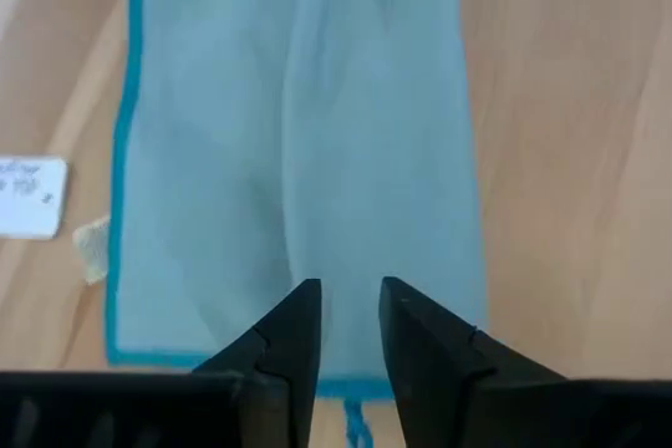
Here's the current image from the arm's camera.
the small label near [9, 197] depth (centimeters):
17.5
the microfiber towel near [300, 174] depth value (centimeters):
16.4
the small label near [9, 197] lateral offset from jaws (centimeters):
left 14.4
Tool tip up/down in camera frame to the microfiber towel near [300, 174]:
up
the small label near [9, 197] vert. offset from the tool axis, wrist cam (centimeters):
up 0.8
L/R offset from the jaws to the microfiber towel near [300, 174] (centimeters):
left 1.6
